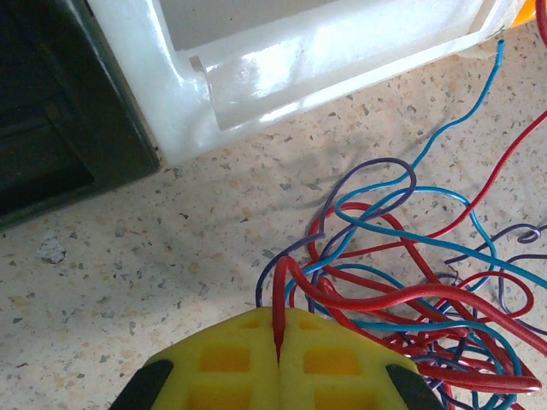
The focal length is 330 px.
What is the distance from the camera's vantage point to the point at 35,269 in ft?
0.35

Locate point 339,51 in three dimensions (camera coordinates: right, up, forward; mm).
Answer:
(17, 40, 86)

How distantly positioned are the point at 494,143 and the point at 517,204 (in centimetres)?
3.3

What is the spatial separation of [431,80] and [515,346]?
0.14 metres

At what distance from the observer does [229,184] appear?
121 mm

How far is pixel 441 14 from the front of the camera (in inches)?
3.71

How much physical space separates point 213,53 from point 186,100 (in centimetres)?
1.2

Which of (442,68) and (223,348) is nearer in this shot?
(223,348)

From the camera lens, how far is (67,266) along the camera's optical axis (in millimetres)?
109

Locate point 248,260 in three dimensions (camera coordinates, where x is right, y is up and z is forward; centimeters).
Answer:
(-0.9, -2.1, 12.5)

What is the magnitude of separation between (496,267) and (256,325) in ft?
0.44

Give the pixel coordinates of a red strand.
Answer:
(279, 299)

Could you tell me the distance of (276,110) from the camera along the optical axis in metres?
0.09

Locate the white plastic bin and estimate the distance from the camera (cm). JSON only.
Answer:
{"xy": [283, 67], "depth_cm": 8.1}

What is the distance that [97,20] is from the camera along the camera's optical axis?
5.2 cm

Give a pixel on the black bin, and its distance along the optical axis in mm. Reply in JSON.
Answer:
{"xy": [52, 128], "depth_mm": 65}

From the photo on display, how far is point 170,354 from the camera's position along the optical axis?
65mm

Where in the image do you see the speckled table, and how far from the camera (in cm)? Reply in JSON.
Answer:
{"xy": [128, 256], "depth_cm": 11.3}

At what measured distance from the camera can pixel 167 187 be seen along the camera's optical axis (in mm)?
115

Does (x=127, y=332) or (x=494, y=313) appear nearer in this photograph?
(x=494, y=313)

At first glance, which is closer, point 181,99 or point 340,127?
point 181,99
